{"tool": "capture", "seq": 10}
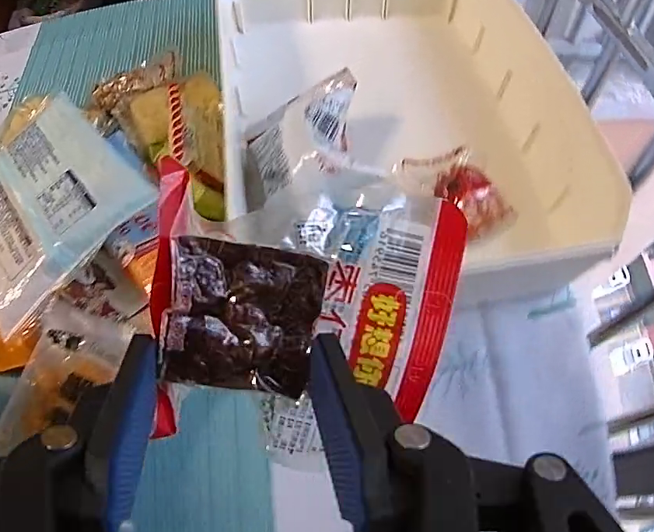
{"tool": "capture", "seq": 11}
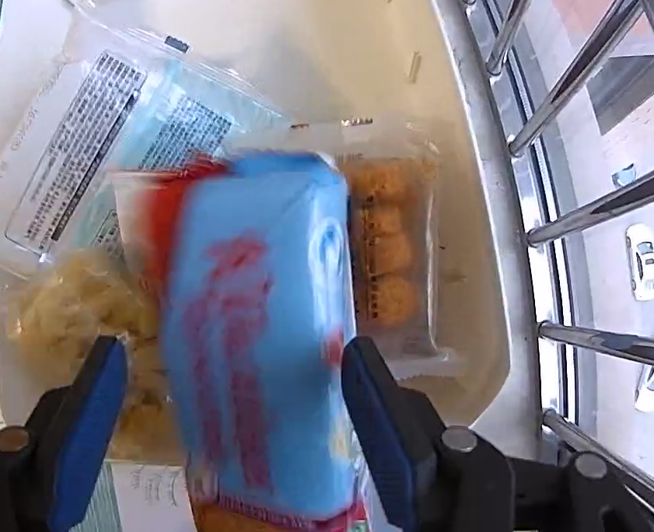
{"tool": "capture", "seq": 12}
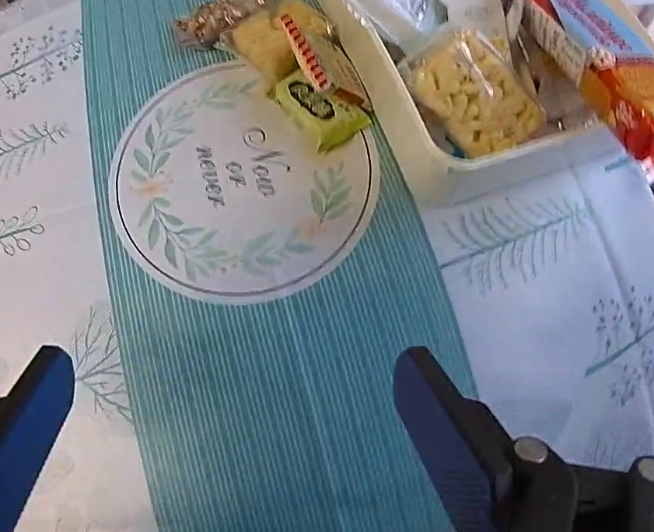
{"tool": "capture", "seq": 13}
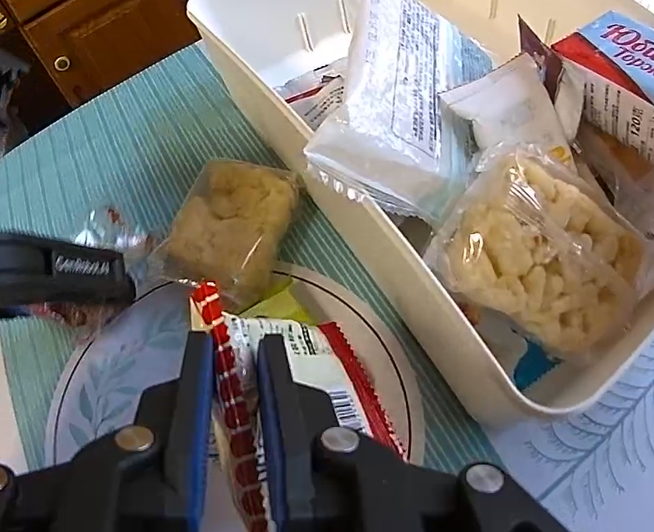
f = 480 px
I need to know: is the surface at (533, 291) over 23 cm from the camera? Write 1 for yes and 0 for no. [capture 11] 1
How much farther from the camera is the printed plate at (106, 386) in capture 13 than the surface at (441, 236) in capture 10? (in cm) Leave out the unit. 10.5
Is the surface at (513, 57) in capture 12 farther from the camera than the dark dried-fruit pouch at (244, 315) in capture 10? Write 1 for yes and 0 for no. 1
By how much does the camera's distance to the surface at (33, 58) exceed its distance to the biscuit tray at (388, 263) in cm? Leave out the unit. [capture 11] 4.2
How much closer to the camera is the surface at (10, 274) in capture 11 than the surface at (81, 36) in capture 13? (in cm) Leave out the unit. 59.1
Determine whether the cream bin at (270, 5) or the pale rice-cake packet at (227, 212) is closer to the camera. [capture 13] pale rice-cake packet
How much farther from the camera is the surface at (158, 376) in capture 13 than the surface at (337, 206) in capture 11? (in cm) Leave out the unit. 7.5
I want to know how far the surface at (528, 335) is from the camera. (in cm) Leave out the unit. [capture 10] 30.5
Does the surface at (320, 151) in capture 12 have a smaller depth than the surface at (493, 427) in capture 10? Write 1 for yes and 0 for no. 0
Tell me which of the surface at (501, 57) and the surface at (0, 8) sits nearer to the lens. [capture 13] surface at (501, 57)
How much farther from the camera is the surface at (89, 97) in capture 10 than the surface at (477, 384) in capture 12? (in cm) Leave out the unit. 6.0
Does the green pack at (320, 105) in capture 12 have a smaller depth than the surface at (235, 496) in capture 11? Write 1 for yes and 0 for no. 0
